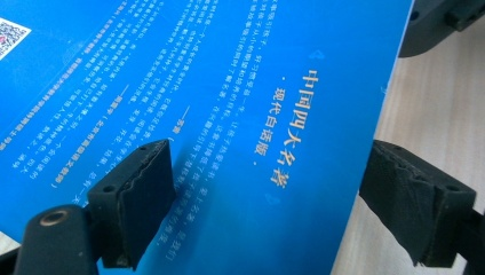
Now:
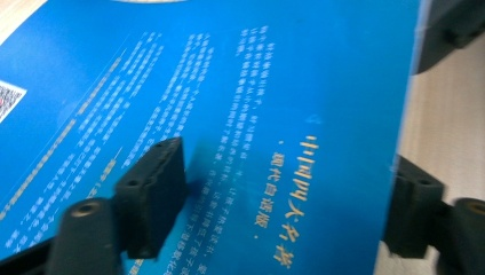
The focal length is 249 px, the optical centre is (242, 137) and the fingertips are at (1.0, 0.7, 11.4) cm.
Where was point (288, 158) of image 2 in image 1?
[289, 92]
